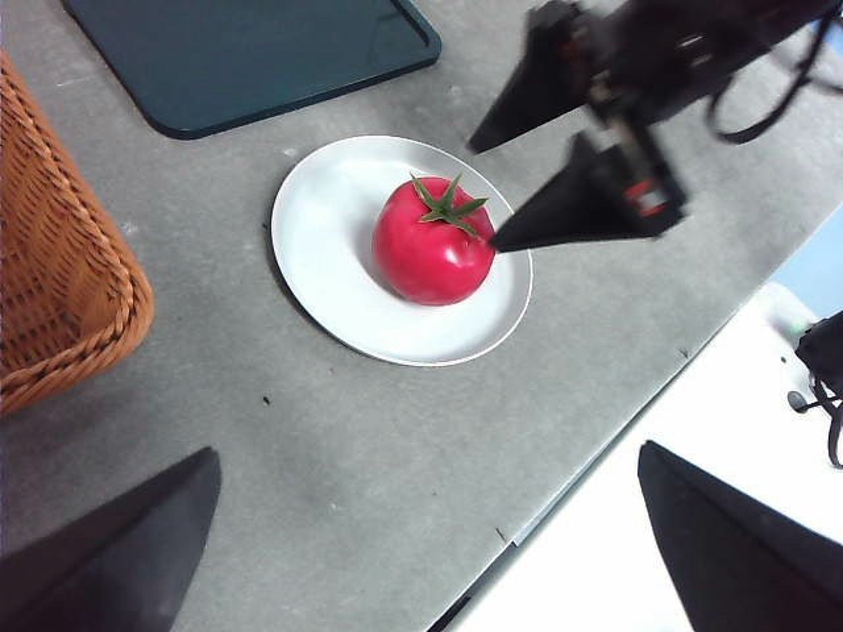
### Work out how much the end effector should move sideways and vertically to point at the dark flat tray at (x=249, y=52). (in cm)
left by 14.0 cm, up by 10.0 cm

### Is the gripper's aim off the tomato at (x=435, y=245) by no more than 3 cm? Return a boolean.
true

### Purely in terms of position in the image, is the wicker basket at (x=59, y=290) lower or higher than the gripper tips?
higher

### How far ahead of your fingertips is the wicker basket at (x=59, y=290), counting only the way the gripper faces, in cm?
~19.9 cm

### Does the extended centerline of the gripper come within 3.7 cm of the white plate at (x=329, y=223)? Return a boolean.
false

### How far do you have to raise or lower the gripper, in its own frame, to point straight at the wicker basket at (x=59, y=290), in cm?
down by 2.8 cm

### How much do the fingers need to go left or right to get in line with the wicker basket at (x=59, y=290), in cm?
left by 19.8 cm

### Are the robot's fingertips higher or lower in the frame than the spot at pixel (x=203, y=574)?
higher

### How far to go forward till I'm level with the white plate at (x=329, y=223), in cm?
~30.7 cm

